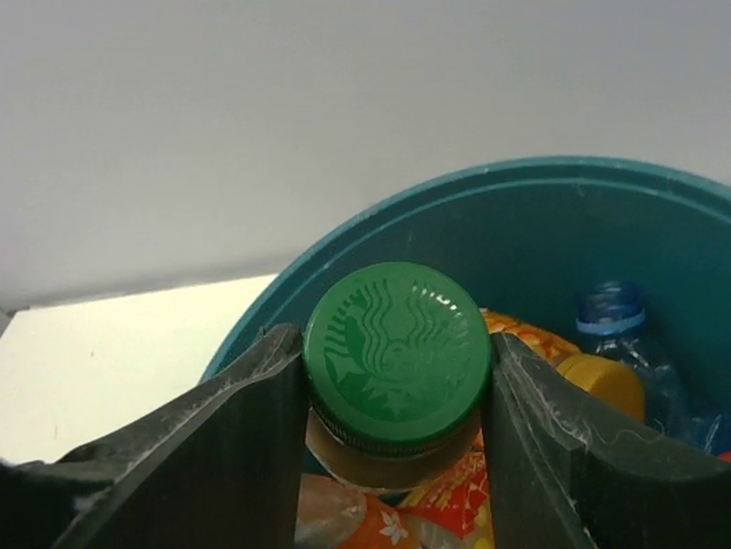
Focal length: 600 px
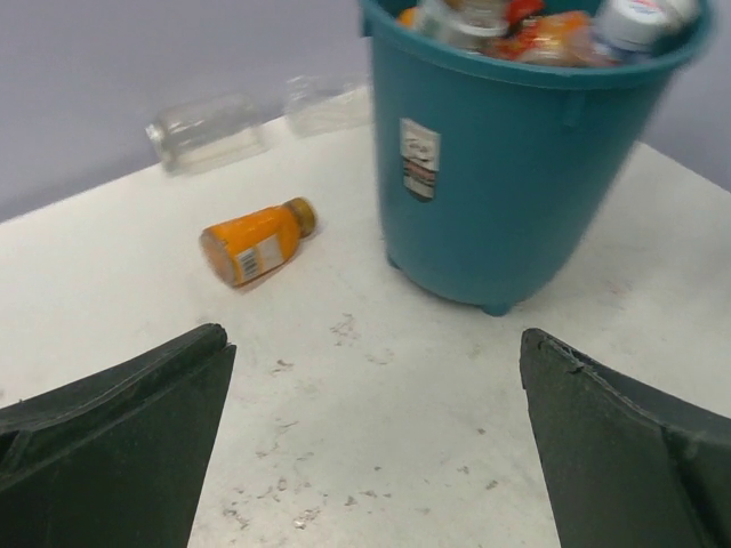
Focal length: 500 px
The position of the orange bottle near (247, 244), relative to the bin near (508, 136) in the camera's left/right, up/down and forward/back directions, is 21.0cm left, 5.5cm down and 17.4cm forward.
